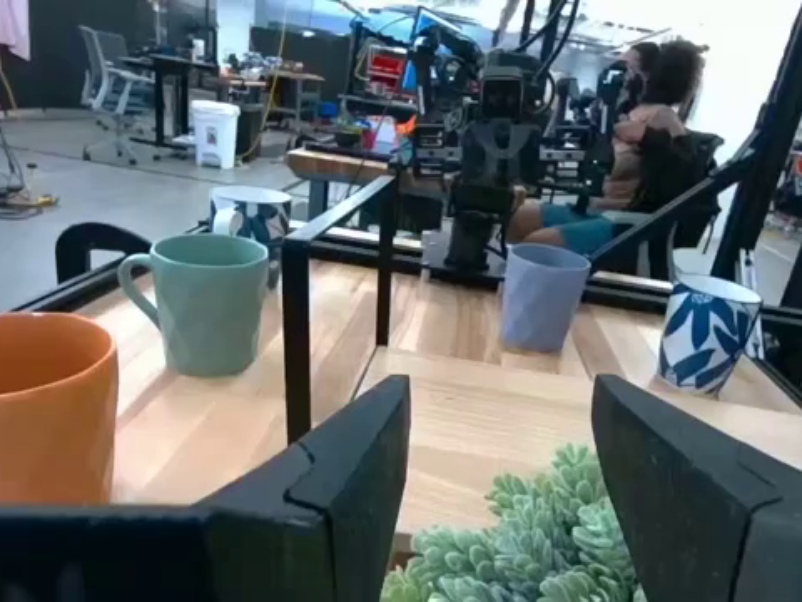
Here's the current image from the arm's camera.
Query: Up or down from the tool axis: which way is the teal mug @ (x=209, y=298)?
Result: The gripper should go down.
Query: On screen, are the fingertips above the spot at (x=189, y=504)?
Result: Yes.
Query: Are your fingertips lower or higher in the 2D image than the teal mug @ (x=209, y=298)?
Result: In the 2D image, the fingertips appear lower than the teal mug @ (x=209, y=298).
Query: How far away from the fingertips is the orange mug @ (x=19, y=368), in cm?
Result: Roughly 30.4 cm.
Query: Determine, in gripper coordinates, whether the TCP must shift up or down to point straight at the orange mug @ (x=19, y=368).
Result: You'd move down.
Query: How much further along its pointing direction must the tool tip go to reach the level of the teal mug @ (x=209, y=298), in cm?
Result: 28.8 cm from the fingertips.
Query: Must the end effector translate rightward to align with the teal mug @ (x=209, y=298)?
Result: no
